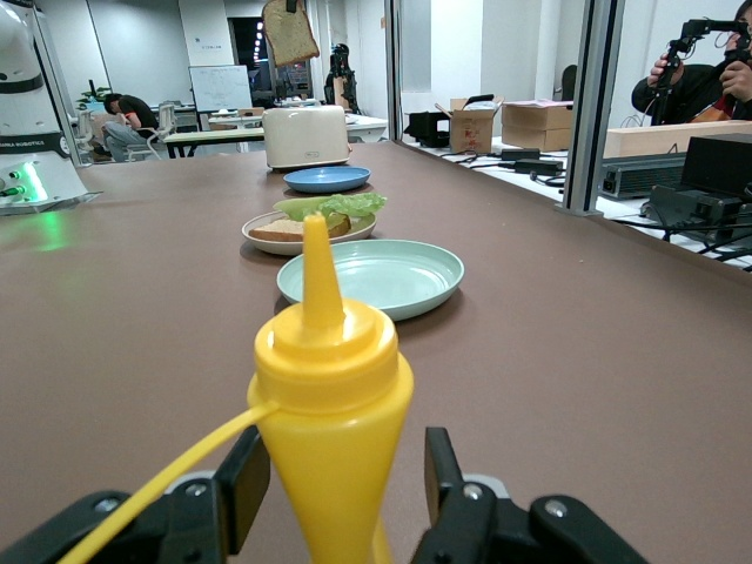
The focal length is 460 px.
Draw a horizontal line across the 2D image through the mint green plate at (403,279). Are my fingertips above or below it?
below

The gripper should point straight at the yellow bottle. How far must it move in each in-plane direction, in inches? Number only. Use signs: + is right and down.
(0, -2)

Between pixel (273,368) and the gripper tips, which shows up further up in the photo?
pixel (273,368)

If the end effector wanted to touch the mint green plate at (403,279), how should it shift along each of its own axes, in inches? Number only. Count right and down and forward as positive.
(2, -1, 14)

